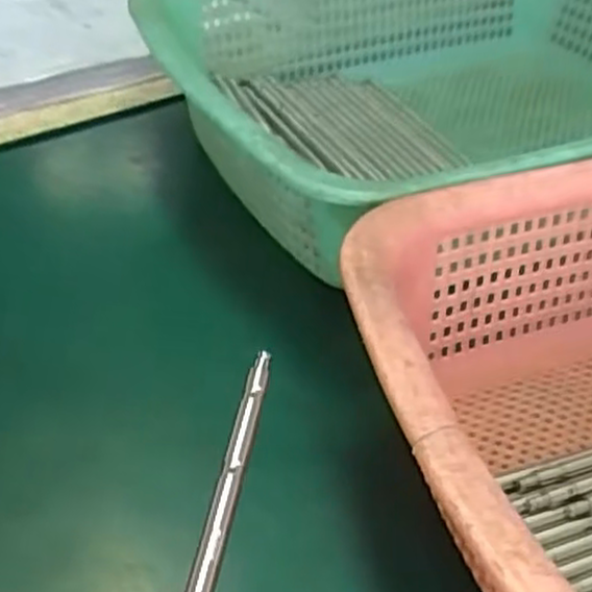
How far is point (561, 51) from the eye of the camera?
0.507 m

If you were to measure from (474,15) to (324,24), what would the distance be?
0.104 metres

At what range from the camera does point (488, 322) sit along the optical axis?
309 mm

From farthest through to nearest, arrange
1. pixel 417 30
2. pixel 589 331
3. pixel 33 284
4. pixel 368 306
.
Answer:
pixel 417 30
pixel 33 284
pixel 589 331
pixel 368 306

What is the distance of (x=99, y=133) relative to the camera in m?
0.442

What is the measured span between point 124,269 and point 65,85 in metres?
0.123

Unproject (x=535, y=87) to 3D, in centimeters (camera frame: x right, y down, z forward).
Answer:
(14.7, -12.9, 49.9)

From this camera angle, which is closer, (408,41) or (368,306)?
(368,306)

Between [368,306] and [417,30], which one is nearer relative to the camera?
[368,306]

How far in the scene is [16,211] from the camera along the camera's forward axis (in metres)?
0.406

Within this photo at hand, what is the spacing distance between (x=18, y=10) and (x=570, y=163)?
0.359 meters

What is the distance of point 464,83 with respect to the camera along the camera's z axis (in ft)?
1.627

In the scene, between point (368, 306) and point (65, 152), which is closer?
point (368, 306)

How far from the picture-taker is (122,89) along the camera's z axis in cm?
46.5

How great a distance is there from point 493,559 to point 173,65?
0.252 meters

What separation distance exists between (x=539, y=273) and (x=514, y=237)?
0.024m

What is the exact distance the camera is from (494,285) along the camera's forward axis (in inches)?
11.81

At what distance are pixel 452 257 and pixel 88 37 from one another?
0.976 feet

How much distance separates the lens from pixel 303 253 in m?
0.343

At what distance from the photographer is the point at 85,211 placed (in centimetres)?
40.9

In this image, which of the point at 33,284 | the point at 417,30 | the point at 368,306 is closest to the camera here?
the point at 368,306

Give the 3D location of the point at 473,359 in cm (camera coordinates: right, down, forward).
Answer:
(6.9, 2.5, 31.5)

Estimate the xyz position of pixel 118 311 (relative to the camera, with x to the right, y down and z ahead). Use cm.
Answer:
(-8.2, 0.7, 38.1)
